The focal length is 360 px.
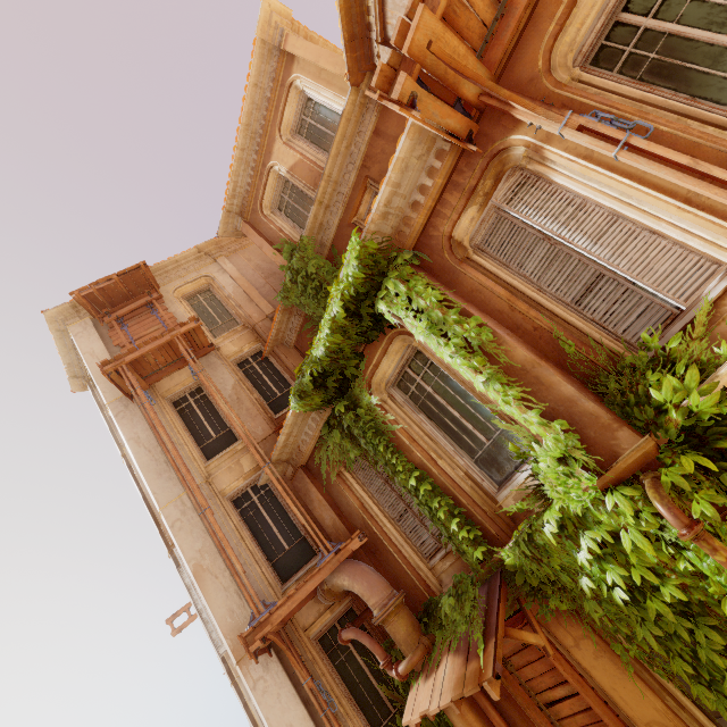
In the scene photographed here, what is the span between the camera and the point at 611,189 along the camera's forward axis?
13.3 ft

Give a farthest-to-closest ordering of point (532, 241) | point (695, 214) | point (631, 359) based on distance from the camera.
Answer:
1. point (532, 241)
2. point (631, 359)
3. point (695, 214)

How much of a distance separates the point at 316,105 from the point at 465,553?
449 inches

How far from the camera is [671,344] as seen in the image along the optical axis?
3.80 meters

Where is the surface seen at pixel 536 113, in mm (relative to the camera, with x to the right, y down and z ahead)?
(1914, -2767, 4016)

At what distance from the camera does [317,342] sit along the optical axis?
22.0ft

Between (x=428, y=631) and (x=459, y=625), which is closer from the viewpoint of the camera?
(x=459, y=625)

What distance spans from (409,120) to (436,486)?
18.1 feet

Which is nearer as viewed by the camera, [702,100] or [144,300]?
[702,100]

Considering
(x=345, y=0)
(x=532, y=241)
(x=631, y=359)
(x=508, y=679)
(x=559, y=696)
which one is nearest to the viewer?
(x=631, y=359)

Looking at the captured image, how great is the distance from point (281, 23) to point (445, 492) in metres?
12.3

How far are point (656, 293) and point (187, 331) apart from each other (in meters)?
10.8

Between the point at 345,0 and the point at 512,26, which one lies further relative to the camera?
the point at 345,0

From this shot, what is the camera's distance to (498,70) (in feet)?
14.6

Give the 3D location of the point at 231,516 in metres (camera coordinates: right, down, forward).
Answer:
(-3.34, 3.86, 9.18)

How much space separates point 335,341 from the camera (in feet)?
20.9

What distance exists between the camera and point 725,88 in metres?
3.61

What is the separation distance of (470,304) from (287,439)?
5.13m

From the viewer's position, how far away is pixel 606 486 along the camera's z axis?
4.22 meters

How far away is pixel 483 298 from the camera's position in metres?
5.14

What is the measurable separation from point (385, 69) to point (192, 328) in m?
9.08

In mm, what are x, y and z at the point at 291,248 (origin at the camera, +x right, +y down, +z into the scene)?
(-2085, -3333, 10508)

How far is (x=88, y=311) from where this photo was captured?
40.1 feet
